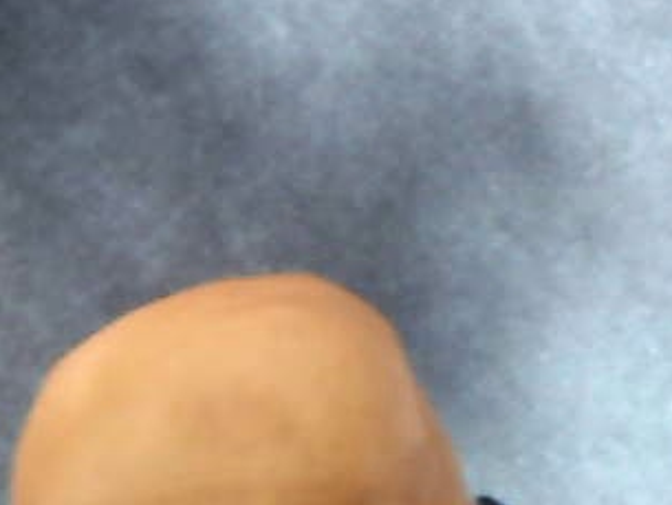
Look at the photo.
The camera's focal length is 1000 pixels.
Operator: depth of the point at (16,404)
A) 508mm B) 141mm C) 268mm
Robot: B) 141mm
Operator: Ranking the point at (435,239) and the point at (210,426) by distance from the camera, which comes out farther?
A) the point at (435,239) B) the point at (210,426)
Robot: A) the point at (435,239)
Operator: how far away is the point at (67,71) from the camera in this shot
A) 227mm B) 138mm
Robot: B) 138mm
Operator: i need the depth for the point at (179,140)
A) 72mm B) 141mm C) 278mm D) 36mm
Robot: B) 141mm
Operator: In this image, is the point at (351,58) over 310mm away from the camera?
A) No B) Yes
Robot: A) No
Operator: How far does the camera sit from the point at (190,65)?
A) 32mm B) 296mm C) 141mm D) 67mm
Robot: C) 141mm
